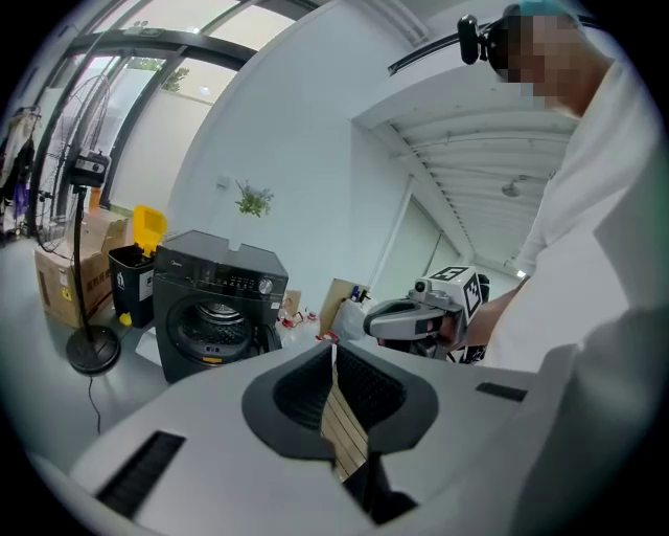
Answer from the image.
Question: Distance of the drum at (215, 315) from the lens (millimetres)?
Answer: It's about 871 millimetres away.

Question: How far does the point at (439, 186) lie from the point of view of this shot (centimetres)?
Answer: Its depth is about 196.4 centimetres.

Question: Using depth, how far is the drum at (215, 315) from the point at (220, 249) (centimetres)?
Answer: Roughly 49.7 centimetres.

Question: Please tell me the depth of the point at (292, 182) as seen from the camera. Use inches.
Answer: That's 47.7 inches.

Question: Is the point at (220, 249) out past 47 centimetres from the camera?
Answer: yes

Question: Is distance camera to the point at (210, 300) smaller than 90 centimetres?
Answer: yes

